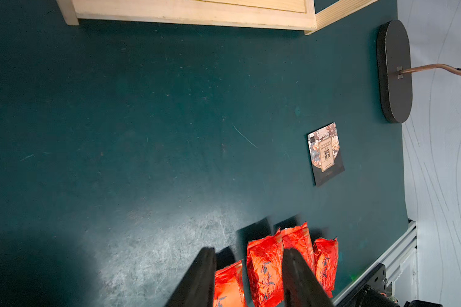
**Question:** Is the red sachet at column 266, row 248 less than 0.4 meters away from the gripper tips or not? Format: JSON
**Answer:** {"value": true}

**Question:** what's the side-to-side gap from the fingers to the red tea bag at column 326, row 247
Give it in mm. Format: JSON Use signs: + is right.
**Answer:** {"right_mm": 123}

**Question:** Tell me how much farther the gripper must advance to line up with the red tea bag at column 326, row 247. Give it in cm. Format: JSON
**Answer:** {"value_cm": 17}

